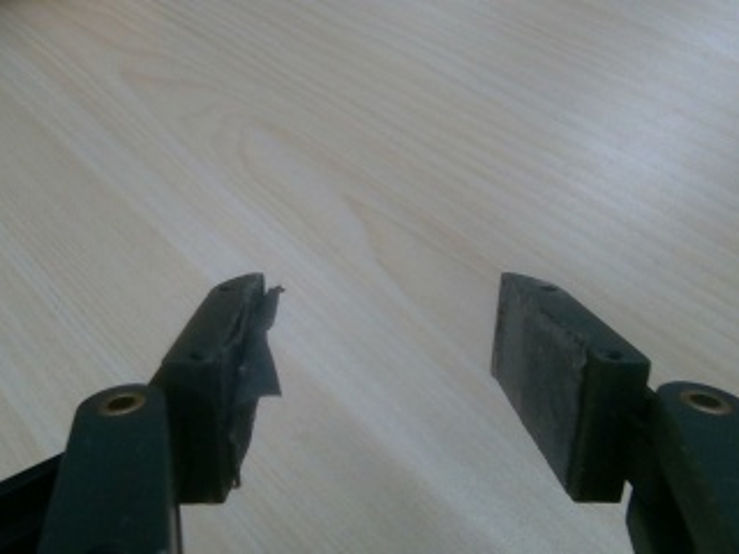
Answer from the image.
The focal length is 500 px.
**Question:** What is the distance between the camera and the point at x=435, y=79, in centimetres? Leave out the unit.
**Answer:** 27.6

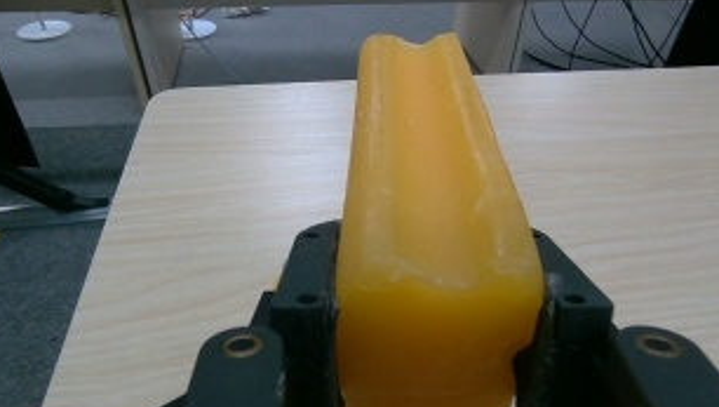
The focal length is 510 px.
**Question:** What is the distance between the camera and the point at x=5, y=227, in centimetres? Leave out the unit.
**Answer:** 124.5

